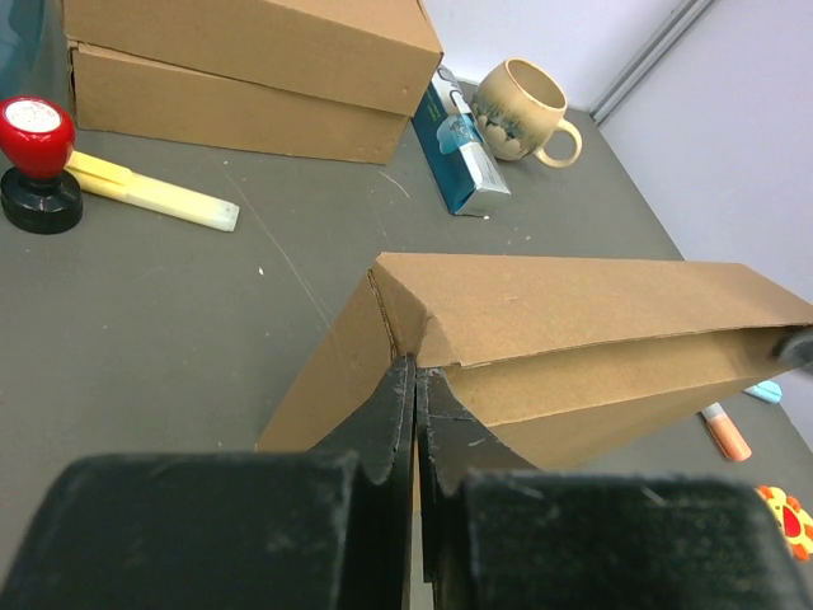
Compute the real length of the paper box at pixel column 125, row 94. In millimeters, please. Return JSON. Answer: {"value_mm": 254}
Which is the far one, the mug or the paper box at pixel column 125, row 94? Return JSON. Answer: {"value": "mug"}
